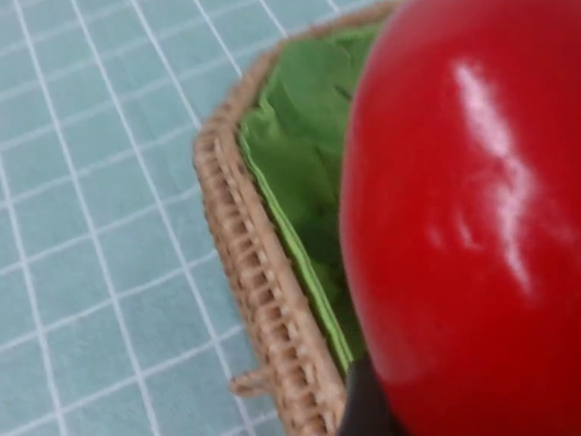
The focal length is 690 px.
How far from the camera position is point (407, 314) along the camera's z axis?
7.8 cm

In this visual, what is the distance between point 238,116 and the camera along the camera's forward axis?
0.258 meters

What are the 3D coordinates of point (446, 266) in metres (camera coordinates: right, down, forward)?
(0.017, 0.005, 0.073)

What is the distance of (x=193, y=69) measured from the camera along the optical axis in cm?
47.9

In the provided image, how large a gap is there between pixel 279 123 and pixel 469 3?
183mm

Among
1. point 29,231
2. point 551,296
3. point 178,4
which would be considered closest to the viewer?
point 551,296

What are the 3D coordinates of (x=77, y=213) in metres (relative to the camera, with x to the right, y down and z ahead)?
(-0.128, -0.002, 0.413)

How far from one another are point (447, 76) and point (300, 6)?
1.482 ft

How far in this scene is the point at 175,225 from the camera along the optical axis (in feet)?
1.301

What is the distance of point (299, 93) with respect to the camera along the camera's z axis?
0.852 ft

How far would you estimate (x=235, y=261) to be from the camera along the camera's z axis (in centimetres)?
22.1

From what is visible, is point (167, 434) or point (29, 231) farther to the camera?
point (29, 231)

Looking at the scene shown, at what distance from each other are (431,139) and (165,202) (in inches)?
13.64

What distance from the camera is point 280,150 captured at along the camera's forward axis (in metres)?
0.257

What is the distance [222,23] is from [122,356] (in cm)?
26.4

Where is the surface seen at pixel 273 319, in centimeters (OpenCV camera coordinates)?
(-0.5, 3.0, 20.3)

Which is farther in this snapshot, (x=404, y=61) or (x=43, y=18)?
(x=43, y=18)

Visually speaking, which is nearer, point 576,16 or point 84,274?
point 576,16

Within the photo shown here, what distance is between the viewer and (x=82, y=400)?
337 millimetres

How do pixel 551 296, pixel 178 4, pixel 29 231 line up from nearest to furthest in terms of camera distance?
1. pixel 551 296
2. pixel 29 231
3. pixel 178 4

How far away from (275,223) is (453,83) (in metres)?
0.165

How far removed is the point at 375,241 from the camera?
0.080 metres
